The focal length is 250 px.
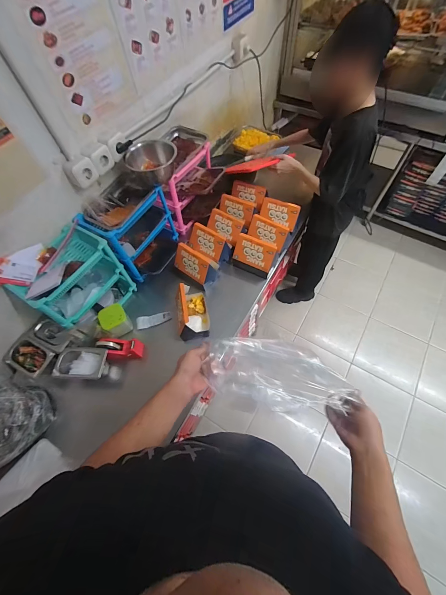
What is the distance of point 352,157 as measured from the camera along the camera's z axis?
3.166 ft

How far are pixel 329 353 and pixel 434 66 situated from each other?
1.846 meters

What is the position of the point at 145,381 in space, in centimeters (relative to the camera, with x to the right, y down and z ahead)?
(-32.4, 35.1, 104.6)

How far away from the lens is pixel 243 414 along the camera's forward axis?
1.600 m

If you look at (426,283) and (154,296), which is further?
(426,283)

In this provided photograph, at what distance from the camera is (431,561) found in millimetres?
1252

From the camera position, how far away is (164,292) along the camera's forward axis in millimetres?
1256

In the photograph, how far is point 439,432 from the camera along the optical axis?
146.7cm

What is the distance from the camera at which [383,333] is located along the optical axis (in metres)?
1.745

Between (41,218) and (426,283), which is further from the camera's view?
(426,283)

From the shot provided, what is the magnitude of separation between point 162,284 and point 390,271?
1755 mm

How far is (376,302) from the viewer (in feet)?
6.158

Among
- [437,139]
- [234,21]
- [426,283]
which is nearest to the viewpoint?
[234,21]

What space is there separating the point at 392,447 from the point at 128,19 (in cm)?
231.4

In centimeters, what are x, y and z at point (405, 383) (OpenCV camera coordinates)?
(117.3, 55.8, 161.8)

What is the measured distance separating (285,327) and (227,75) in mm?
1529

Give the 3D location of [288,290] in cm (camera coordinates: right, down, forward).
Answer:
(49.6, -5.0, 191.5)

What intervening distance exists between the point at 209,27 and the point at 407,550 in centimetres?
172.8

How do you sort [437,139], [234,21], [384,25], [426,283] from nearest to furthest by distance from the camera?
1. [384,25]
2. [234,21]
3. [437,139]
4. [426,283]

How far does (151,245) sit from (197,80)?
0.774 meters

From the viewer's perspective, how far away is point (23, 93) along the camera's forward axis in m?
0.667

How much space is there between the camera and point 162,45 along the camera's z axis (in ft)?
3.082

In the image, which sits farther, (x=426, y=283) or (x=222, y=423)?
(x=426, y=283)
